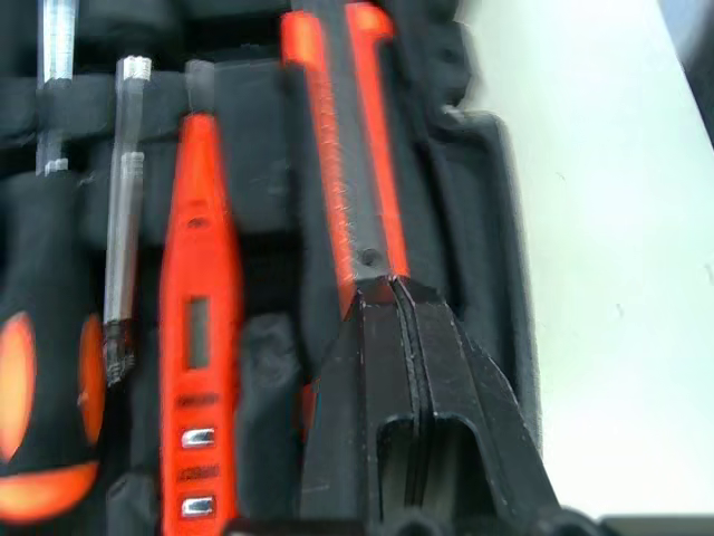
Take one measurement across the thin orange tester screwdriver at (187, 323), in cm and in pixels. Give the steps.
Actual span ≈ 1.9 cm
Edges: (158, 323), (241, 323)
Apparent span = 241 − 158 = 83 px
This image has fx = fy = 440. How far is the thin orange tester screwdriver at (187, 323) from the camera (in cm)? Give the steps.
Distance = focal length × actual span / apparent span = 440 × 1.9 / 83 = 10.1 cm
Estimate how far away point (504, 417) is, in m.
0.061
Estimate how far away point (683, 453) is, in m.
0.113
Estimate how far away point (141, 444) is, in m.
0.100
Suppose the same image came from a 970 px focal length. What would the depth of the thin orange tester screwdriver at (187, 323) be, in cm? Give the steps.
Distance = focal length × actual span / apparent span = 970 × 1.9 / 83 = 22.2 cm
